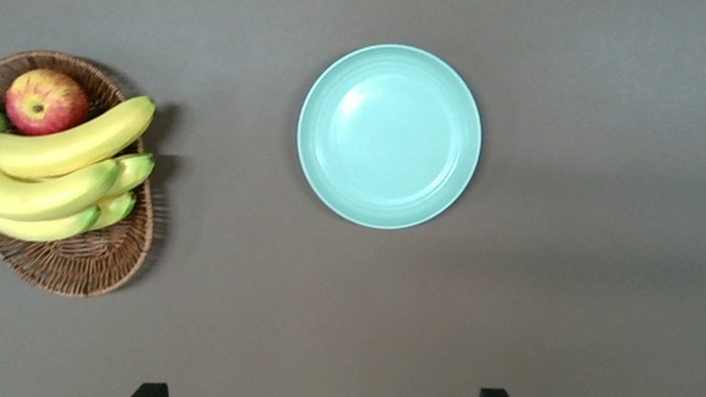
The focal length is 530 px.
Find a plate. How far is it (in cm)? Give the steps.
Position in the image: (388, 133)
Edges: (389, 45), (389, 228)
Apparent size = 228 - 45 = 183 px
Actual size: about 19.8 cm
Distance = focal length * actual size / apparent size = 530 * 19.8 / 183 = 57.3 cm
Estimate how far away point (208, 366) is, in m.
0.67
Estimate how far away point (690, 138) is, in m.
0.58
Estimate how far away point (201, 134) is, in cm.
60.3
